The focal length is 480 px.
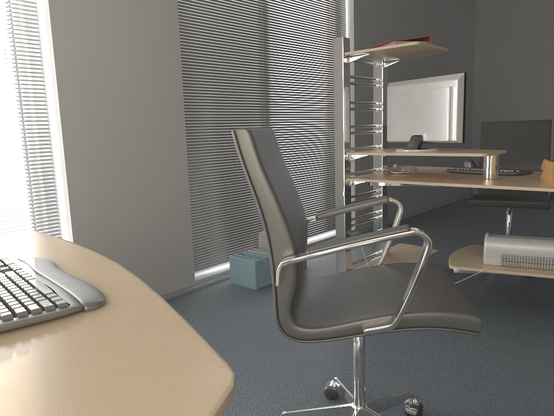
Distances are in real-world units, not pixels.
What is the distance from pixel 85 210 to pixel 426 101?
1992 millimetres

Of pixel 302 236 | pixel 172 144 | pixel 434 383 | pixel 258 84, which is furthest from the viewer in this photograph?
pixel 258 84

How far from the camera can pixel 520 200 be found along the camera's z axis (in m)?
3.12

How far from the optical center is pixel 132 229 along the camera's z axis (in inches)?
112

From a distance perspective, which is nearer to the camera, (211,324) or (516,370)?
(516,370)

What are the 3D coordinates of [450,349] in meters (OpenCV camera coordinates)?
(0.81, 0.66, 2.24)

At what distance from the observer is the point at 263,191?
4.20 feet

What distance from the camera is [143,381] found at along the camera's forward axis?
607 mm

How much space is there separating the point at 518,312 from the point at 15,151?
2835mm

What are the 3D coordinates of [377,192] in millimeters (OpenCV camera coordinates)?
(695, -111, 3324)

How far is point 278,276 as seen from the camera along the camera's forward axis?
1269 mm

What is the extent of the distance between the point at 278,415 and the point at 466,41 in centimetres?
608

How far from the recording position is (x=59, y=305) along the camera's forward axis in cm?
82

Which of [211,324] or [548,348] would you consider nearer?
[548,348]

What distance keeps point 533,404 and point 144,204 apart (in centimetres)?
221

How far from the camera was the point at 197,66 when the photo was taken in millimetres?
3192

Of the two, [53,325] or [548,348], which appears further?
[548,348]

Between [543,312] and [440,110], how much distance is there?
4.10 ft

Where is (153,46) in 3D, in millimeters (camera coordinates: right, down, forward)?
(-734, -956, 2850)

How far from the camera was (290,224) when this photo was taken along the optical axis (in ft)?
4.41

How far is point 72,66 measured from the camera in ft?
8.20

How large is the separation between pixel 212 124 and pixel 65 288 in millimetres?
2517

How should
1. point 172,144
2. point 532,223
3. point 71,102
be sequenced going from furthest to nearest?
point 532,223, point 172,144, point 71,102
